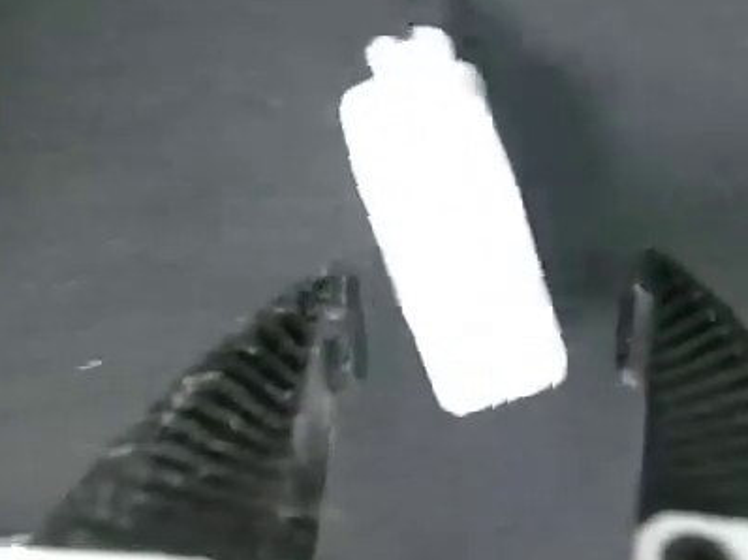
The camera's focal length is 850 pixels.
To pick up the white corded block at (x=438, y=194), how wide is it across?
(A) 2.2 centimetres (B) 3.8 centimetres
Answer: (A) 2.2 centimetres
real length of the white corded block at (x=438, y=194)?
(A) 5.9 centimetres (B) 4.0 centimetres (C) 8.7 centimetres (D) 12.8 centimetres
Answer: (A) 5.9 centimetres
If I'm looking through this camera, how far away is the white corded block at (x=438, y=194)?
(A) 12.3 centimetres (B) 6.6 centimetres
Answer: (A) 12.3 centimetres
